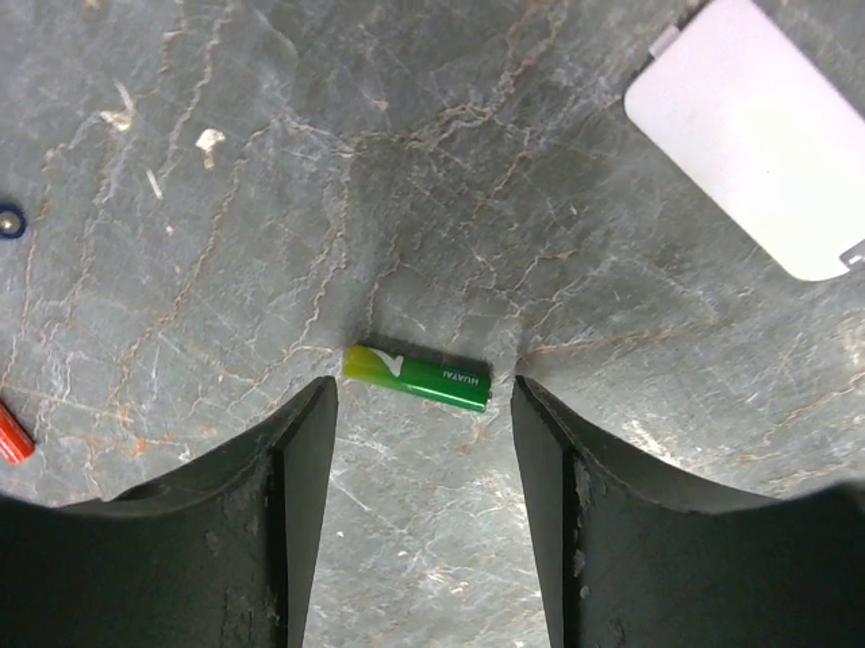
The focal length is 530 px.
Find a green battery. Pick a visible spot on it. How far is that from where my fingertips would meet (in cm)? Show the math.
Where the fingertips would meet: pixel (422, 389), depth: about 14.9 cm
Green battery: pixel (439, 384), depth: about 15.3 cm
Ahead = object depth - fingertip depth = 15.3 - 14.9 = 0.4 cm
Right of the fingertips: about 0.5 cm
Down from the fingertips: about -0.1 cm
Total distance = sqrt(ahead^2 + right^2 + down^2) = sqrt(0.4^2 + 0.5^2 + (-0.1)^2) = 0.6 cm
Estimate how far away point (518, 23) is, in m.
0.106
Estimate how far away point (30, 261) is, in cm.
16.7
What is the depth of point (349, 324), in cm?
15.6
